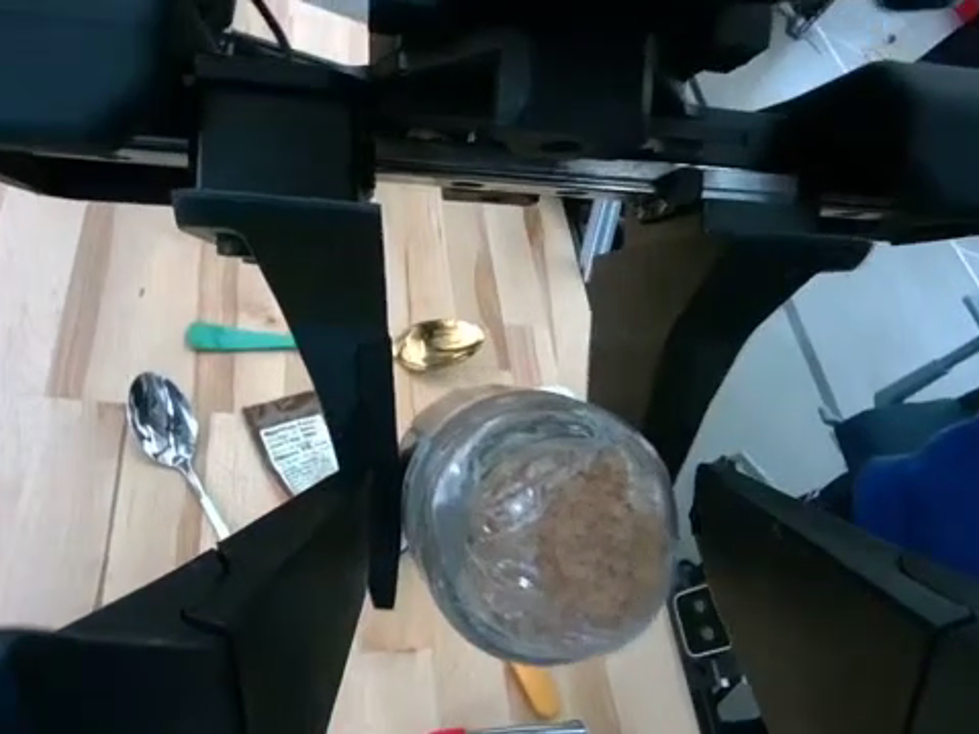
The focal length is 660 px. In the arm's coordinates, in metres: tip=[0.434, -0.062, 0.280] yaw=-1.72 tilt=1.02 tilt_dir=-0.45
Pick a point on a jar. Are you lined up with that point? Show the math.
Jar: pixel (540, 524)
Spot straight below the gripper: (541, 489)
Gap right in the image: about -0.008 m
Gap up in the image: about -0.013 m
Image right, in the arm's axes = (cos(yaw), sin(yaw)) = (cos(-1.72), sin(-1.72)) = (-0.149, -0.989)
Image up, in the arm's axes = (-sin(yaw), cos(yaw)) = (0.989, -0.149)
Move = gap right * image right + gap up * image up = -0.008 * (-0.149, -0.989) + (-0.013) * (0.989, -0.149) = (-0.012, 0.010) m
Target = tip + move = (0.434, -0.062) + (-0.012, 0.010) = (0.422, -0.052) m
Length of the move = sqrt((-0.012)^2 + 0.010^2) = 0.016 m
Lined up (within 0.02 m)? 0.016 < 0.02, so yes
